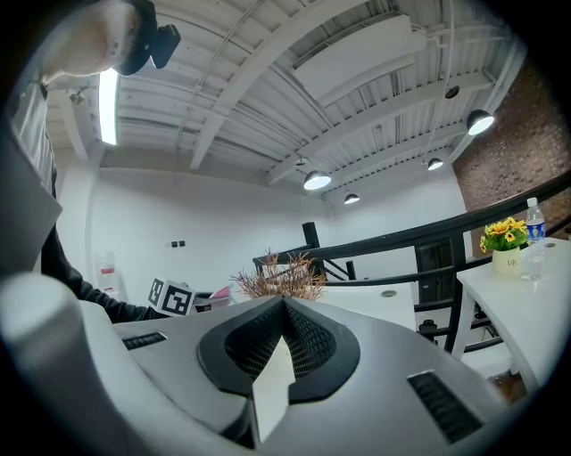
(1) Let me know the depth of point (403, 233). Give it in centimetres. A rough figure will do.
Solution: It's 55cm away.
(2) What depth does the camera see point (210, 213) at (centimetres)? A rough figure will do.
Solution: Roughly 214cm from the viewpoint.
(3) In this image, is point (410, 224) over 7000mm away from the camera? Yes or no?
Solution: No
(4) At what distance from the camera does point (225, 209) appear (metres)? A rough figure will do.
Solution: 2.36m.
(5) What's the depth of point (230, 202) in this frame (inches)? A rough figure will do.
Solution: Its depth is about 97in.
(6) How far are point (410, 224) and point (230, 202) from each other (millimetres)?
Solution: About 5095mm.
